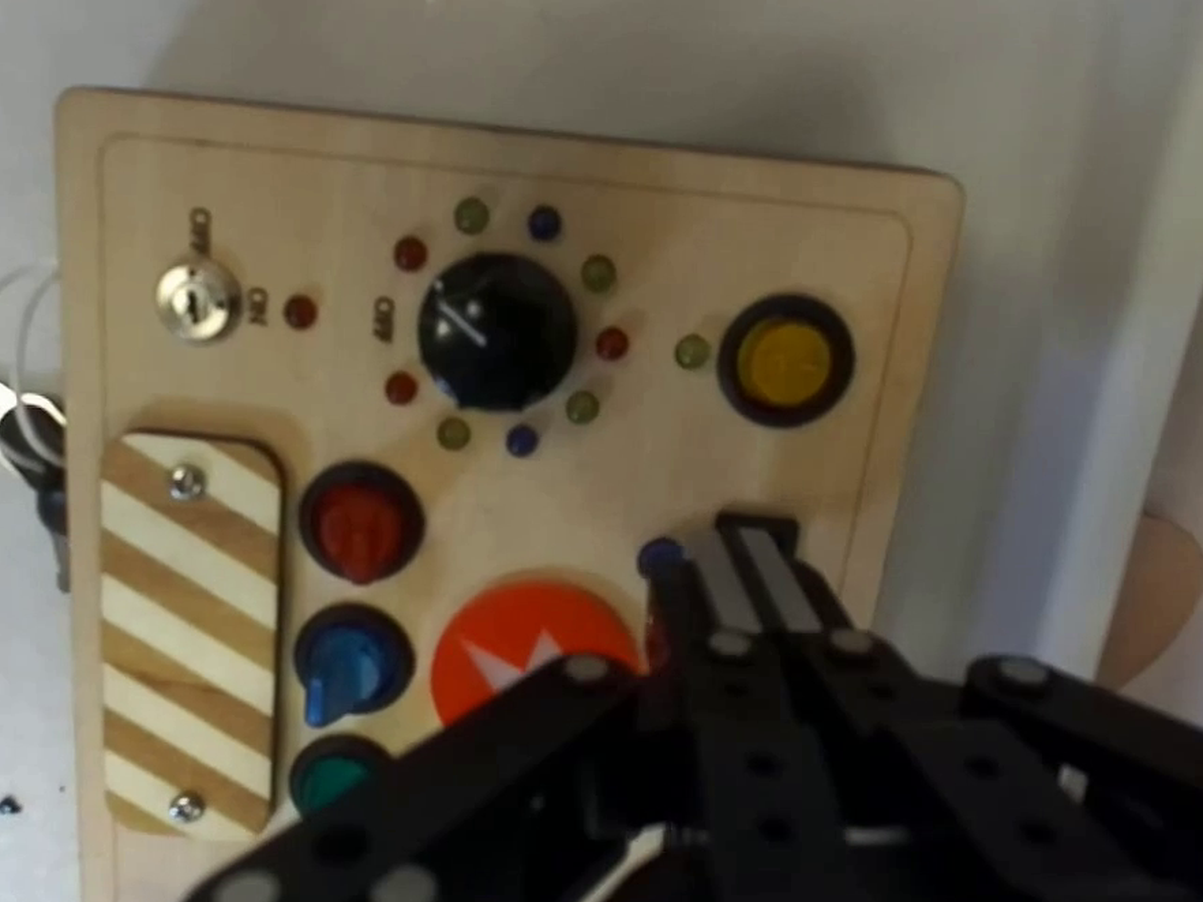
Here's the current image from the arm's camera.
What's the camera depth reading for the round yellow button? Tell me briefly.
That's 16.9 centimetres.
Quick check: width of the black dial? Tell me briefly.
I'd estimate 2.7 centimetres.
If I drew a straight line from the black dial at pixel (495, 330) to the key switch at pixel (197, 300), how long would it be? Tell me briefly.
About 5.1 centimetres, straight-line.
Work out how far the red disc at pixel (525, 640) is from the round yellow button at pixel (787, 363). Tell me briefly.
About 6.8 centimetres apart.
